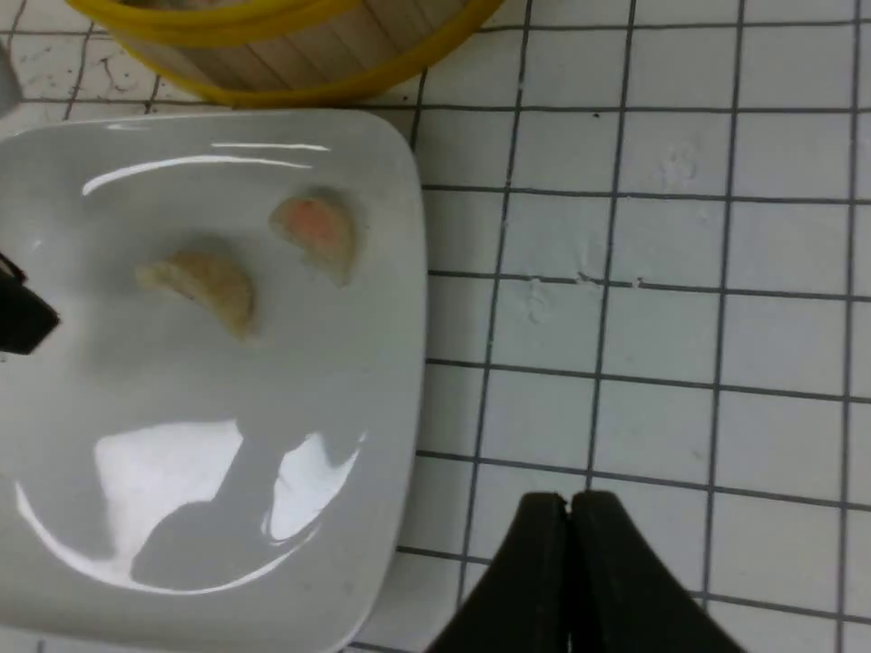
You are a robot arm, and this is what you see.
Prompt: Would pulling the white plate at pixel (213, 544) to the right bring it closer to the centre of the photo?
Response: Yes

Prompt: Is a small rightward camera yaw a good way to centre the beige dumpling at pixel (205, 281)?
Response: No

